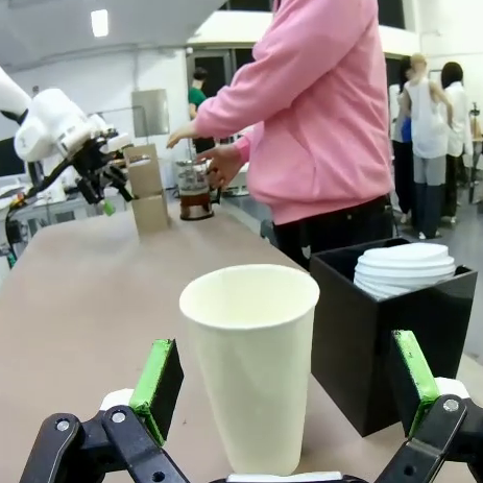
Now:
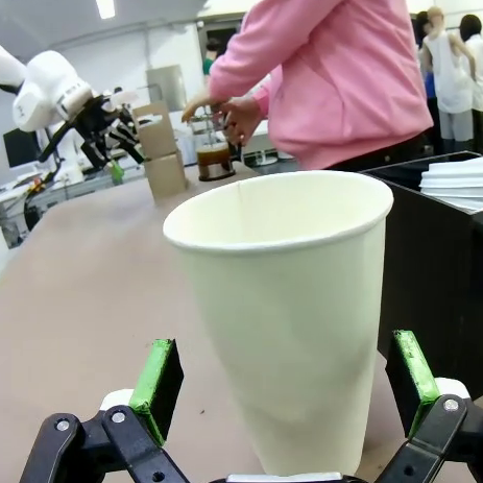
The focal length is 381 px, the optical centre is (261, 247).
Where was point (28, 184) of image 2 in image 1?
[11, 197]
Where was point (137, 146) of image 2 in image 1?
[127, 185]
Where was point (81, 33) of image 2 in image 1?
[73, 49]
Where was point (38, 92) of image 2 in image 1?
[40, 127]
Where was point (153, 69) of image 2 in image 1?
[140, 91]
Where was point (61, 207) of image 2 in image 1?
[49, 231]
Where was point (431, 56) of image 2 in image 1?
[410, 102]
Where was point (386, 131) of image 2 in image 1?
[350, 195]
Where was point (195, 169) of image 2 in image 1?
[177, 206]
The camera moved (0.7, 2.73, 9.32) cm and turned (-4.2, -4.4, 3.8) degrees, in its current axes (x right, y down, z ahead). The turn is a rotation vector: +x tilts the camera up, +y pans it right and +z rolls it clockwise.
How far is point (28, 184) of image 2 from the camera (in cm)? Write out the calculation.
Match in image 1: (11, 197)
Lens distortion: too large to triangulate
Depth ≈ 239.4 cm
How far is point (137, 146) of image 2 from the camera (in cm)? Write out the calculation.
Match in image 1: (127, 185)
Lens distortion: too large to triangulate
Depth ≈ 80.0 cm
